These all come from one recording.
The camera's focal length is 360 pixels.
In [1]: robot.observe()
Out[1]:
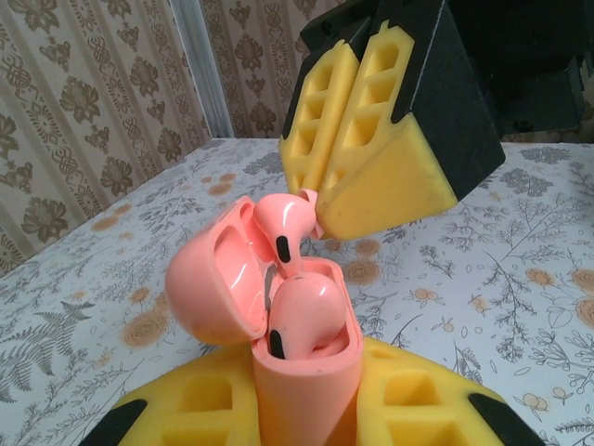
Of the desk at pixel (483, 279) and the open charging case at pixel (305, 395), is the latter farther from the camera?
Nope.
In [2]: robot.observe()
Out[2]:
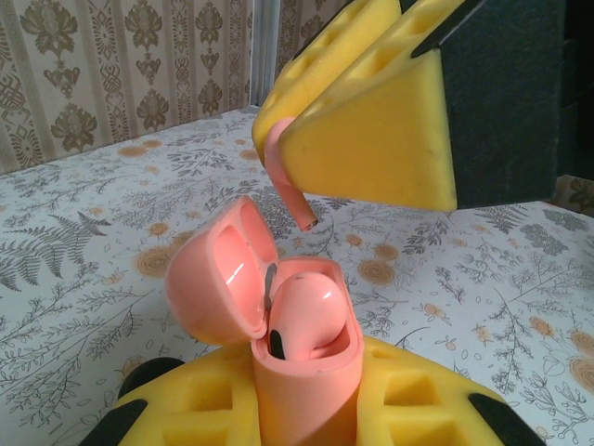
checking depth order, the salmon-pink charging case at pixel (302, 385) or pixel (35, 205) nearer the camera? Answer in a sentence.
Of the salmon-pink charging case at pixel (302, 385) and pixel (35, 205), the one in front from the camera's view is the salmon-pink charging case at pixel (302, 385).
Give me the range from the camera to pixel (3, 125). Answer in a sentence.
Pixel (3, 125) lies at roughly 463 mm from the camera.
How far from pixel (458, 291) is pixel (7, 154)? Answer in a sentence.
Going straight from pixel (7, 154) to pixel (458, 291) covers 588 mm.
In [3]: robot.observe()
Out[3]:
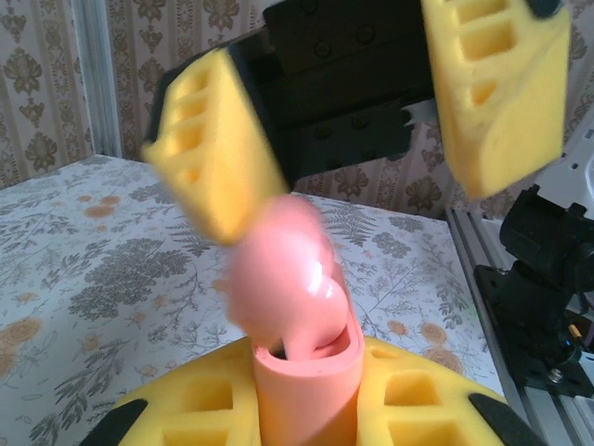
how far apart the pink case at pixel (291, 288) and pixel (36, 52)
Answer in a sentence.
The Euclidean distance from the pink case at pixel (291, 288) to pixel (36, 52) measures 769 mm.
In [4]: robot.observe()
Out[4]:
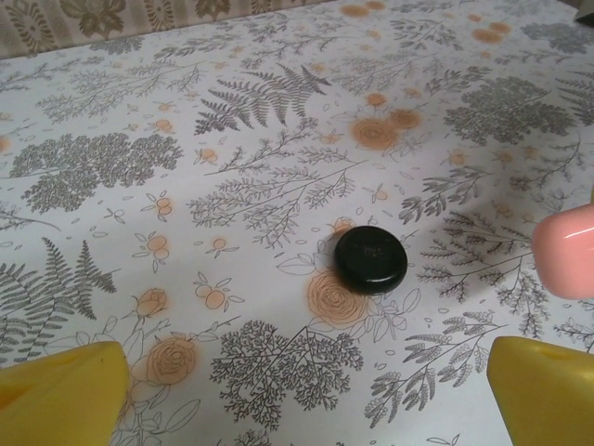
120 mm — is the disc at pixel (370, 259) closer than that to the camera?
Nope.
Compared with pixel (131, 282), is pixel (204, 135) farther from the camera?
Yep.
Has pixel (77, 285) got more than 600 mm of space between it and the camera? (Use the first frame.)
Nope.
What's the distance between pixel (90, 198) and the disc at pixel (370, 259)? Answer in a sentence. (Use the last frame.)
The straight-line distance between pixel (90, 198) and the disc at pixel (370, 259) is 212 mm.
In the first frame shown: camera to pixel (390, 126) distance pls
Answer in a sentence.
From the lens, pixel (390, 126) is about 95 mm away.
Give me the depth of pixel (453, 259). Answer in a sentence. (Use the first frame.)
Relative to the camera, pixel (453, 259) sits at a depth of 364 mm.
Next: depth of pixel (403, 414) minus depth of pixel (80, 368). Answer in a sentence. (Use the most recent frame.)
Pixel (403, 414) sits deeper in the scene than pixel (80, 368), by 120 mm.
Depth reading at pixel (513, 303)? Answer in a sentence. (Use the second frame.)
Pixel (513, 303) has a depth from the camera of 365 mm.
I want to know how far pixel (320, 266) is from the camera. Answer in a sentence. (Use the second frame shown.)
The camera is separated from pixel (320, 266) by 97 mm.
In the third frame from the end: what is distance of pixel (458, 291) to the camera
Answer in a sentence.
Pixel (458, 291) appears at a camera distance of 372 mm.
